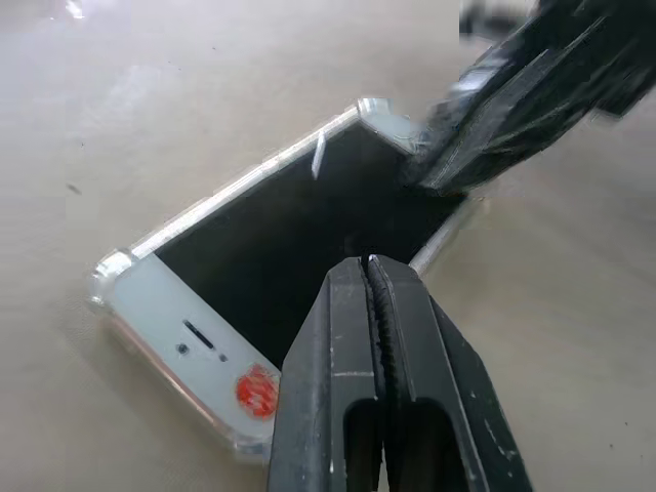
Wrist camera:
> Determine whether point (393, 477) is located at a distance greater than 3 cm from the camera.
yes
> Need depth of point (5, 309) from the camera.
10.2 cm
> Less than 30 cm from the camera: is that where point (58, 202) is?
yes
> distance camera point (197, 136)
14.7 cm
> Given point (248, 211) and point (337, 272), return the one farther from the camera.
point (248, 211)
